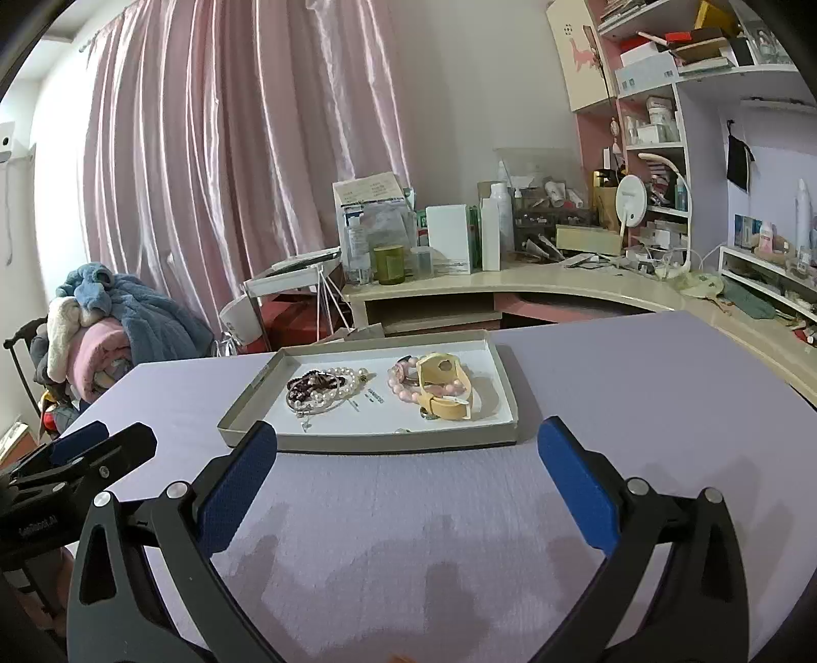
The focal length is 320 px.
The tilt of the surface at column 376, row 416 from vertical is 89 degrees.
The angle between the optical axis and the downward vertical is 67 degrees.
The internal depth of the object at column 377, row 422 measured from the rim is 2.6 cm.
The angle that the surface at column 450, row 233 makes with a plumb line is 1 degree.
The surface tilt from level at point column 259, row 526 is 0 degrees.
